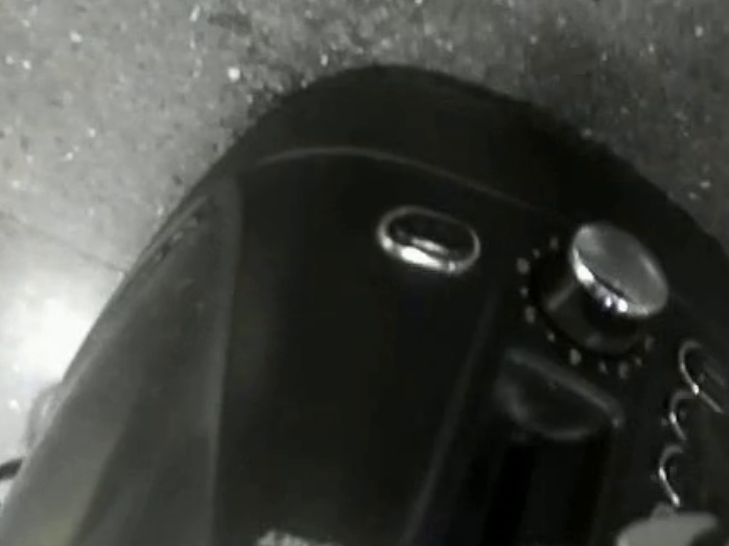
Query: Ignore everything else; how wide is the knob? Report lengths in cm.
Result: 2.5 centimetres
